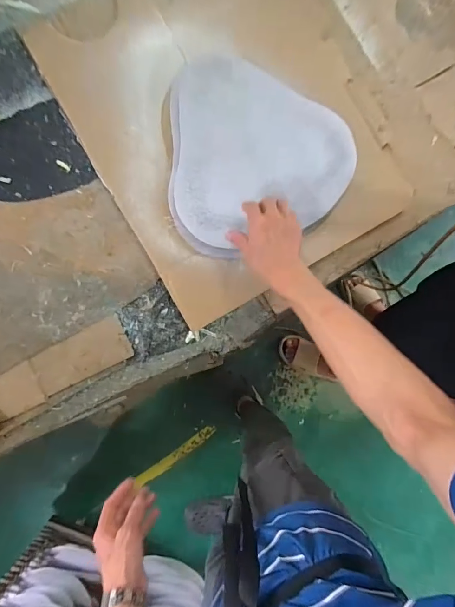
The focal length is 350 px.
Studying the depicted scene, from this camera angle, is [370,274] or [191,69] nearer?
[191,69]

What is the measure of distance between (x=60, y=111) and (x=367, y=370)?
66.3 cm

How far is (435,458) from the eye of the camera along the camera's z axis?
31.1 centimetres

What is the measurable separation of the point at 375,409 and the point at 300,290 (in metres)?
0.168

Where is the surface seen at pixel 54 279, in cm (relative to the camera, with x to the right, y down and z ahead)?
(-29.9, -4.1, 59.8)

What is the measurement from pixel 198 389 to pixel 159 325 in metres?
0.766

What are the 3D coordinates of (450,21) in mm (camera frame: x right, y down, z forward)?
(487, -616, 758)

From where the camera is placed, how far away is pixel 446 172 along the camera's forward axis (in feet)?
2.259

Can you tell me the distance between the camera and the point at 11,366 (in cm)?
58.7

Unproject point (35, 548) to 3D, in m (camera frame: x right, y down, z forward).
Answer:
(-0.592, 0.756, 1.071)

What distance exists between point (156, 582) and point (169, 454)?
387 millimetres

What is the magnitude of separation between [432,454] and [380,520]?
113.4cm

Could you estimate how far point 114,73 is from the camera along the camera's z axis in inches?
24.65

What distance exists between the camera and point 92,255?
0.617m

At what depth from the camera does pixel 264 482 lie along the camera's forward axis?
62.2 centimetres

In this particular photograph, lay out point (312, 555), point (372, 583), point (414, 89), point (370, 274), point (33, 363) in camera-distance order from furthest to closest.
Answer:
point (370, 274) → point (414, 89) → point (33, 363) → point (312, 555) → point (372, 583)

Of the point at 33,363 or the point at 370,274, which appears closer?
the point at 33,363

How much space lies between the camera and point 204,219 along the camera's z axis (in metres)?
0.608

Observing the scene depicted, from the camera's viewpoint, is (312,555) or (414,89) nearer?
(312,555)

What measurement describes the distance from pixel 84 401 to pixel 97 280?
22.2 centimetres

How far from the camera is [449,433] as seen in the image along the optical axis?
1.011 feet

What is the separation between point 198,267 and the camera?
0.623m

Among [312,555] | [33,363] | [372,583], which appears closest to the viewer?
[372,583]
